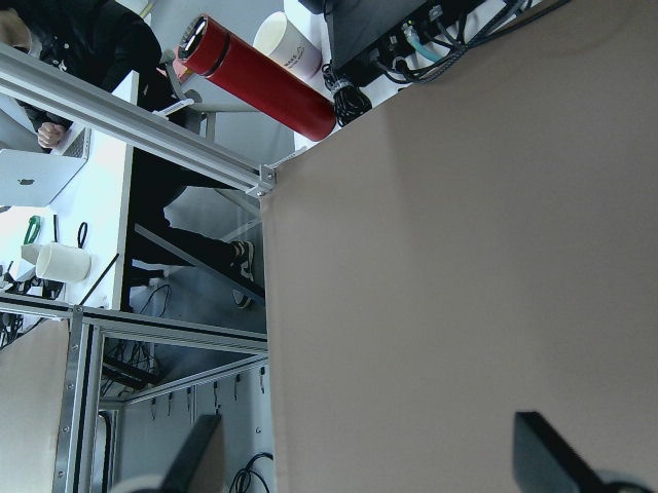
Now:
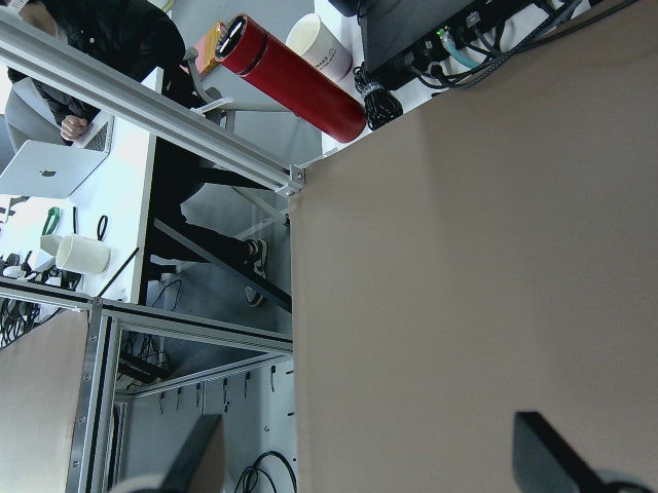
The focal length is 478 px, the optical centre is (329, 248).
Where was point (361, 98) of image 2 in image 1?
[331, 95]
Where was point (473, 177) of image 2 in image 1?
[436, 171]
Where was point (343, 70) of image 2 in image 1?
[313, 68]
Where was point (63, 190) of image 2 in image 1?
[42, 198]
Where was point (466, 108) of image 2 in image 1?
[428, 102]
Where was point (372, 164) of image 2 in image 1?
[340, 162]
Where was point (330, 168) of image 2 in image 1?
[299, 168]
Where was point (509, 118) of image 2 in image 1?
[469, 111]
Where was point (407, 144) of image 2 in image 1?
[373, 140]
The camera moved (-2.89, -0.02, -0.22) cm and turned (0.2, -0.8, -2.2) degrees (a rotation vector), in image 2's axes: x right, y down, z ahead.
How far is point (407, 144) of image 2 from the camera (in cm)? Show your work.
In image 1: (373, 140)
Lens distortion: small
Corrected for the turn = (373, 140) rotated by (-0.2, 0.8, 2.2) degrees = (384, 143)
Parallax in x = 384 - 407 = -23 px
Pixels from centre = 384 - 329 = 55 px
Depth = (focal length × move right - pixels from centre × move ahead) / parallax = (478 × (-2.89) - 55 × (-0.22)) / (-23) = (-1381.42 - (-12.1)) / (-23) = -1369.32 / (-23) = 59.5 cm
